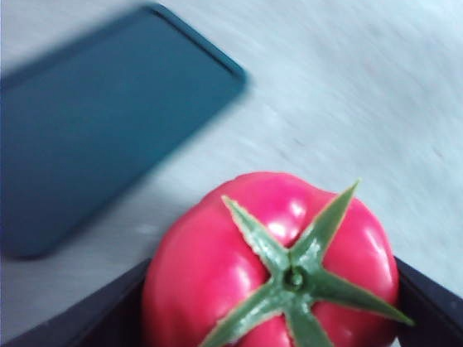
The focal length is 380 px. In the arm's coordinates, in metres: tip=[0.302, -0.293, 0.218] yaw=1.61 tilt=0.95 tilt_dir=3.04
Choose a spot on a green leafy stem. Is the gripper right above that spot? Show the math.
Green leafy stem: pixel (291, 278)
Spot straight below the gripper: (274, 267)
Error right in the picture ≈ 0.002 m
Error up in the picture ≈ -0.010 m
Picture right, in the arm's axes = (cos(yaw), sin(yaw)) = (cos(1.61), sin(1.61)) = (-0.039, 0.999)
Picture up, in the arm's axes = (-sin(yaw), cos(yaw)) = (-0.999, -0.039)
Move = error right × picture right + error up × picture up = 0.002 × (-0.039, 0.999) + (-0.010) × (-0.999, -0.039) = (0.010, 0.002) m
New position = tip + move = (0.302, -0.293) + (0.010, 0.002) = (0.312, -0.291) m
Length of the move = √(0.010² + 0.002²) = 0.010 m
Lined up (within 0.02 m)? 0.010 < 0.02, so yes
